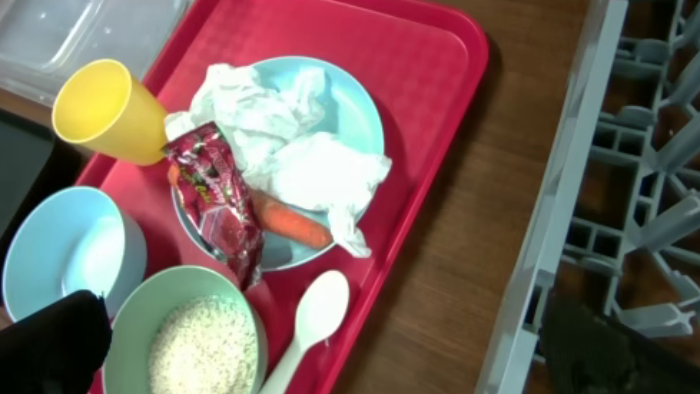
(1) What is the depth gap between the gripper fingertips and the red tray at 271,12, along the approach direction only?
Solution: Around 0.405 m forward.
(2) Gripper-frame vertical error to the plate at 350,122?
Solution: The gripper should go 0.071 m down.
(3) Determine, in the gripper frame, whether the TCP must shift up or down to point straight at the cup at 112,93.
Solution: You'd move down.
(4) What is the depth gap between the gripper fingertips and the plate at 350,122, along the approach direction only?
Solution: Around 0.284 m forward.
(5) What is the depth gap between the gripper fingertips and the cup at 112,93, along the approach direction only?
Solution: Around 0.316 m forward.
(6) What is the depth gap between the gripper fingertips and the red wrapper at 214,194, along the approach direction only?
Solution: Around 0.237 m forward.
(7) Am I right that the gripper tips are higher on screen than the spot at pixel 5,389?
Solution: Yes.
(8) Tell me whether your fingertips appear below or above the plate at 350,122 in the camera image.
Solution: The fingertips appear below the plate at 350,122 in the camera image.
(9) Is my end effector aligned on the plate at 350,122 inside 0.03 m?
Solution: No
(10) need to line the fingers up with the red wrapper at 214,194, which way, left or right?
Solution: Should be left.
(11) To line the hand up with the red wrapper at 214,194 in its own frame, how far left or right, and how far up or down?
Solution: It's 0.084 m left and 0.112 m down.
